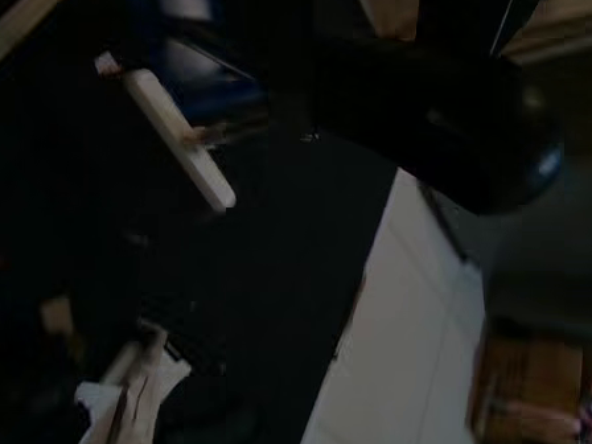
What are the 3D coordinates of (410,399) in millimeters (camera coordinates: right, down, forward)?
(285, 444, 1314)

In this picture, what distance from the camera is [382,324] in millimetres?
1233

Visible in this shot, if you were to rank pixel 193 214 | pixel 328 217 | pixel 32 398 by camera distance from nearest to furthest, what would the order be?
pixel 32 398 → pixel 193 214 → pixel 328 217

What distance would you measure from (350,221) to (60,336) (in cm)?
67.9

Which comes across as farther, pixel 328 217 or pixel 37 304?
pixel 328 217

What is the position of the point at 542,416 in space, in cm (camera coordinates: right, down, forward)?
(66.3, 52.5, 140.2)

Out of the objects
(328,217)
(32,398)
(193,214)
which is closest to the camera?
(32,398)

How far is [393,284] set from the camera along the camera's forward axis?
1.283 metres

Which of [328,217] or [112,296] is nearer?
[112,296]

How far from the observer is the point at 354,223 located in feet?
3.810

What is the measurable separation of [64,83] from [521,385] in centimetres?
138.9

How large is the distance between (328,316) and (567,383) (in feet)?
2.691

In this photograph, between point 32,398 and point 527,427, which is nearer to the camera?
point 32,398

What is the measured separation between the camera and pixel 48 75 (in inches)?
24.68

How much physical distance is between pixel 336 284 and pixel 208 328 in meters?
0.359

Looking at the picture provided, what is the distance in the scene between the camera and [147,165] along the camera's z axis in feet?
2.406

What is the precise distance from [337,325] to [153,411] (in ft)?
1.584

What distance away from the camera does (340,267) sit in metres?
1.109

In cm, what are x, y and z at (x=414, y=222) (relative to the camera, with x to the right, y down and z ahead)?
(31.4, 0.1, 138.4)

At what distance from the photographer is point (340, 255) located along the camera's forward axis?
43.79 inches

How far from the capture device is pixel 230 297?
2.794ft

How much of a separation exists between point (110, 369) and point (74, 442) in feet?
0.290

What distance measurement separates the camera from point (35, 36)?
2.011 ft
